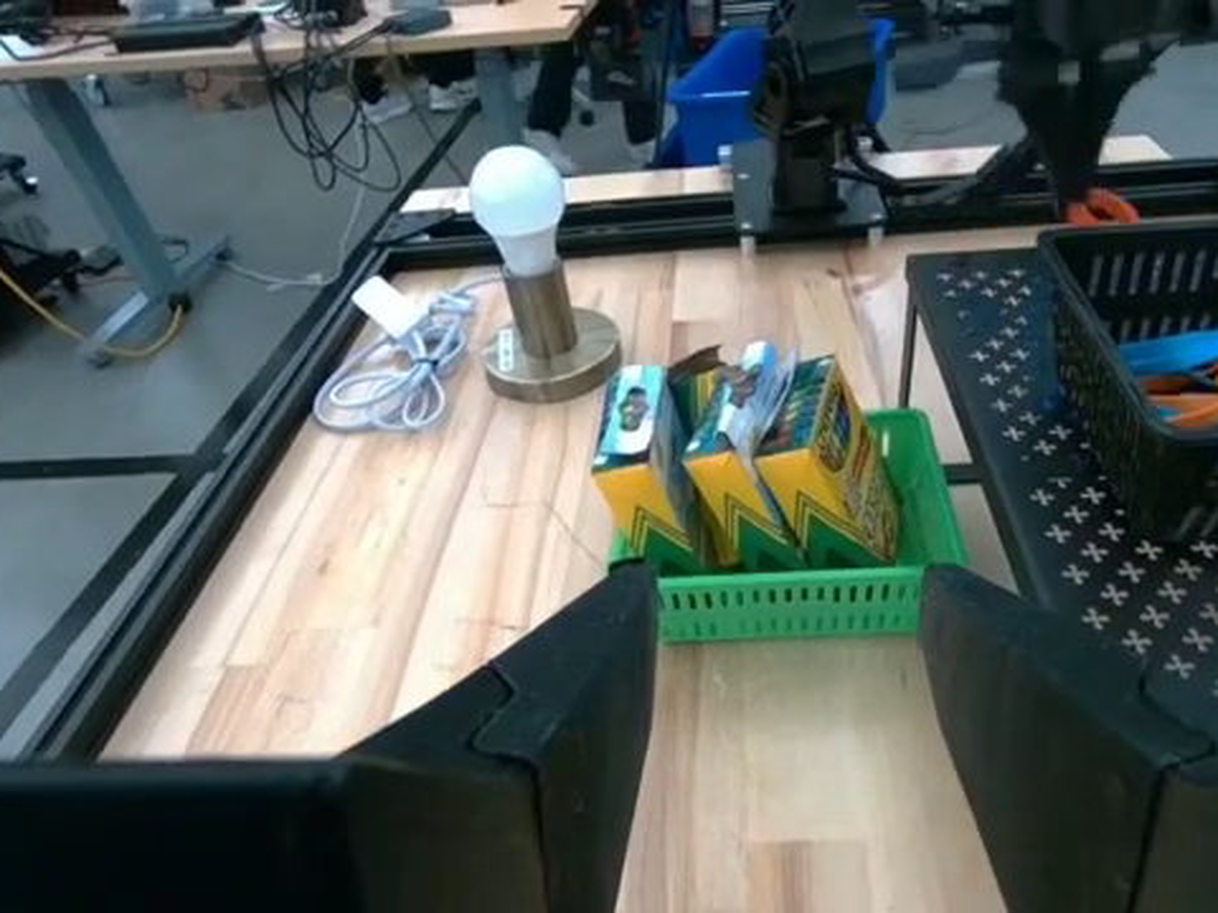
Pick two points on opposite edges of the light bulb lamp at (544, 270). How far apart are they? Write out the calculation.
Real size ≈ 15.6 cm
Opposite edges: (536, 154), (555, 402)
Size in pixels = √((555 - 536)² + (402 - 154)²) = 249 px
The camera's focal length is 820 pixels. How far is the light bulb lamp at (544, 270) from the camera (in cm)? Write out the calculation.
Distance = focal length × real size / size in pixels = 820 × 15.6 / 249 = 51.4 cm
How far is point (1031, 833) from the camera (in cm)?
7.8
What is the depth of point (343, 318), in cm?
62.7
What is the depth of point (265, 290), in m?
2.55
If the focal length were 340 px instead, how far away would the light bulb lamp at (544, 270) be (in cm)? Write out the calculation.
Distance = focal length × real size / size in pixels = 340 × 15.6 / 249 = 21.3 cm
